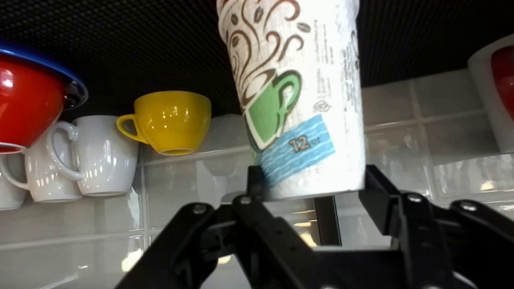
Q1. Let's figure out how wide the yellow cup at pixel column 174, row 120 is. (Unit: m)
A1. 0.075 m

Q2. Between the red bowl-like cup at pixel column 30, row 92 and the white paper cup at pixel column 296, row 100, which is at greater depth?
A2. the red bowl-like cup

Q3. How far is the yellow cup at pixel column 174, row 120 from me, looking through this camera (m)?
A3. 0.335 m

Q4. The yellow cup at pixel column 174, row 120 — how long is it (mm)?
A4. 115 mm

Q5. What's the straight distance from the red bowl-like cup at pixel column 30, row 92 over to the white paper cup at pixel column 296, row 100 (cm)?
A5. 19.8 cm

